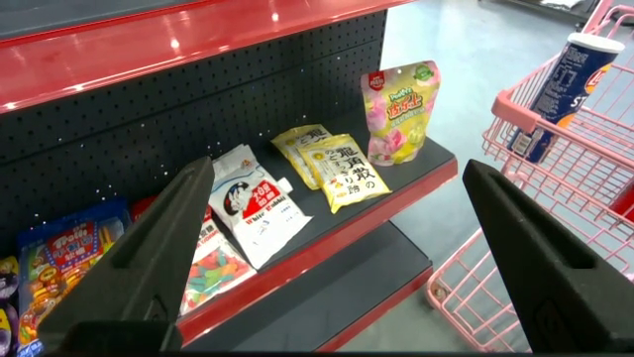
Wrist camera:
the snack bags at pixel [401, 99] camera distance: 64.4 cm
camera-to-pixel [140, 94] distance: 56.3 cm
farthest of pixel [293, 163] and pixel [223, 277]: pixel [293, 163]
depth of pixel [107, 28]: 22.9 cm
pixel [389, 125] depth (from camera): 65.9 cm
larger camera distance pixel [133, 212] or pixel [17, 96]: pixel [133, 212]
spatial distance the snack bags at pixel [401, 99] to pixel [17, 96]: 57.6 cm
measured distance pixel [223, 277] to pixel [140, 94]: 34.4 cm
